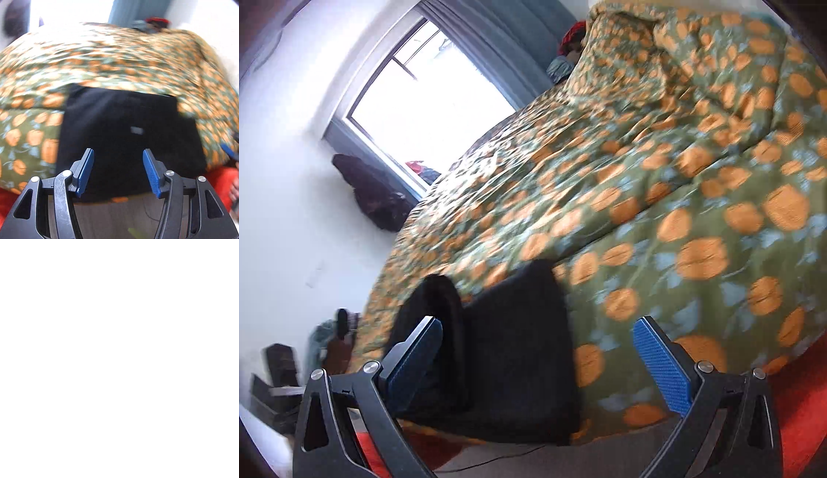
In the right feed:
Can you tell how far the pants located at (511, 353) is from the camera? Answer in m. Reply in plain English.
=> Relative to the camera, the pants located at (511, 353) sits at a depth of 0.210 m.
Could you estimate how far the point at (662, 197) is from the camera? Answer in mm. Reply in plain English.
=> The distance from the camera to the point at (662, 197) is 207 mm.
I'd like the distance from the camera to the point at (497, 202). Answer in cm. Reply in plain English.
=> The camera sees the point at (497, 202) at a depth of 53.2 cm.
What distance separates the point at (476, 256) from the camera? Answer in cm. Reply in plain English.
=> The estimated depth of the point at (476, 256) from the camera is 41.2 cm.
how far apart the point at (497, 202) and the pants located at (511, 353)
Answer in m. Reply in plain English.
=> The actual distance between the point at (497, 202) and the pants located at (511, 353) is close to 0.397 m.
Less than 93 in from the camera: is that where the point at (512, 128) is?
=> Yes.
